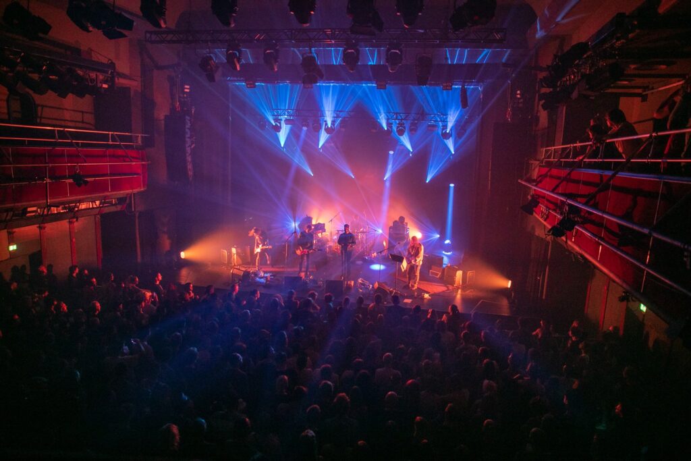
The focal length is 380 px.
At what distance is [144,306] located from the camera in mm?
6789

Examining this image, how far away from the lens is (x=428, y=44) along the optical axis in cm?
952

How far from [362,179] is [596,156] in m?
13.5

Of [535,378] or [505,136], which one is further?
[505,136]

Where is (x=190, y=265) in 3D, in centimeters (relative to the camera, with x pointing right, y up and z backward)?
(-560, -127, -1366)

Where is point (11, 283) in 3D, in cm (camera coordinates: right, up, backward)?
(-666, -105, -754)

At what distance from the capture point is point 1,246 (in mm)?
8781

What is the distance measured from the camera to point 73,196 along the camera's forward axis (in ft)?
28.0

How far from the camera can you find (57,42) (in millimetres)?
9758

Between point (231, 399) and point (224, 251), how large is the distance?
33.2 ft

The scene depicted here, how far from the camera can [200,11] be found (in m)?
13.0

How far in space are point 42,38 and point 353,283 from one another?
10271 mm

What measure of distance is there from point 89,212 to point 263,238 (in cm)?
520

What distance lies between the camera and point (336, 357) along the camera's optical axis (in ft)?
16.6

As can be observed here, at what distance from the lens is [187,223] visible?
14914 millimetres

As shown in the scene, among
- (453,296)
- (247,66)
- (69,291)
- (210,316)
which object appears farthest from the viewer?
(247,66)

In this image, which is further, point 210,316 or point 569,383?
point 210,316

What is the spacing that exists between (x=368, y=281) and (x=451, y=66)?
7.49m

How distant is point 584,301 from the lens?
9.39m

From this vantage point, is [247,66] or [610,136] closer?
[610,136]

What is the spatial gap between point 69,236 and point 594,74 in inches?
511

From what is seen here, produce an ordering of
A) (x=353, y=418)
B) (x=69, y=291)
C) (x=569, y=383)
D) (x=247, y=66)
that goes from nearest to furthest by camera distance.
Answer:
(x=353, y=418), (x=569, y=383), (x=69, y=291), (x=247, y=66)

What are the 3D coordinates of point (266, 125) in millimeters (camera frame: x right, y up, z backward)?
(-3601, 4791, -17312)
